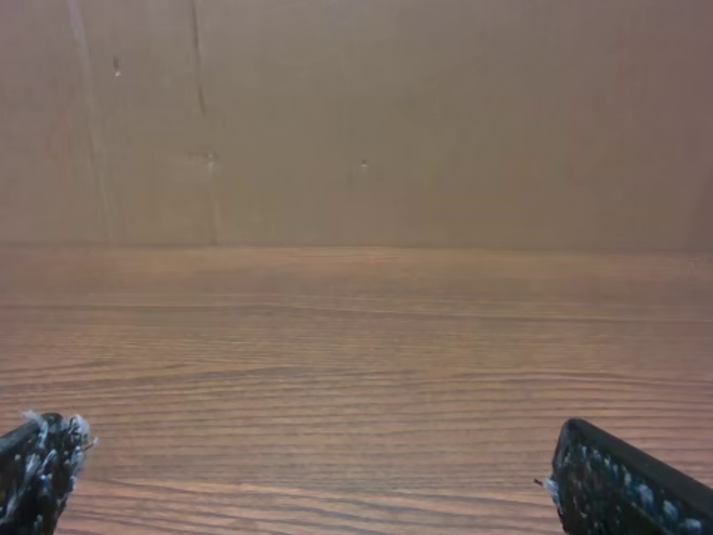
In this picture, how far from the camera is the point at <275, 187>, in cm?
60.7
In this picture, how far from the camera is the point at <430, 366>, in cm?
41.5
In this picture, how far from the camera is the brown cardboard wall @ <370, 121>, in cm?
57.2
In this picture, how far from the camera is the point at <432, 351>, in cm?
43.5
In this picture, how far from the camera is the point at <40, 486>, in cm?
8.1
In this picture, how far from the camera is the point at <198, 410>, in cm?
35.6
